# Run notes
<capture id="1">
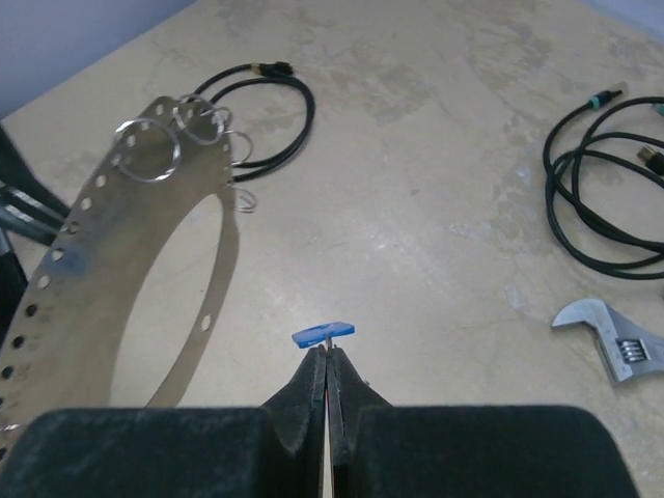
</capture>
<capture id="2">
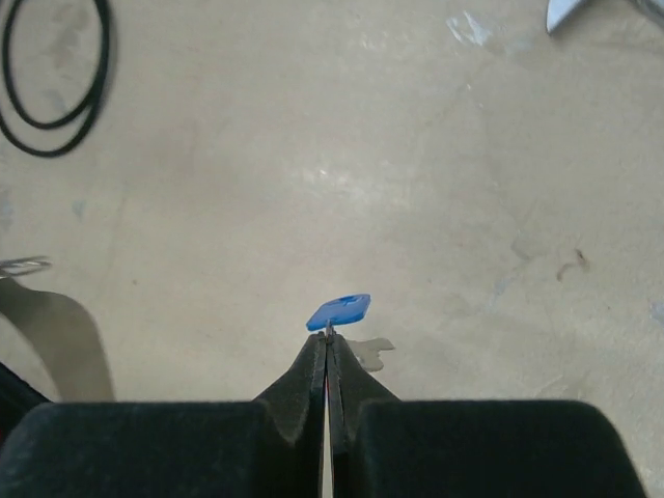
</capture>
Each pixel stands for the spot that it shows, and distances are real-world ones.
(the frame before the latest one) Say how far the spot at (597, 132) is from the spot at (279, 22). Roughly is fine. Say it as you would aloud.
forty-two centimetres

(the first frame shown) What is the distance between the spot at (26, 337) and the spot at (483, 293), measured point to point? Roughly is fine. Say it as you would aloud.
thirty-four centimetres

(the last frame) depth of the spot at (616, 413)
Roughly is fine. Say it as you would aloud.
twenty-one centimetres

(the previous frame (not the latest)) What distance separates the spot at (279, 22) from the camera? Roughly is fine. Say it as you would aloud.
sixty-two centimetres

